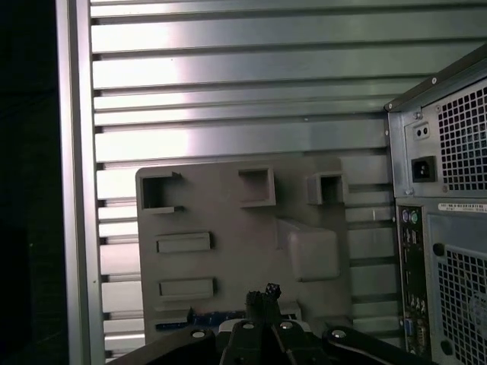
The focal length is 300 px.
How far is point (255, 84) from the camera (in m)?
0.326
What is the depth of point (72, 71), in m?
0.323
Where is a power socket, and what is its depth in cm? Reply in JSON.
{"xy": [422, 169], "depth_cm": 28.9}
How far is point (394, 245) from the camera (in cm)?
32.3
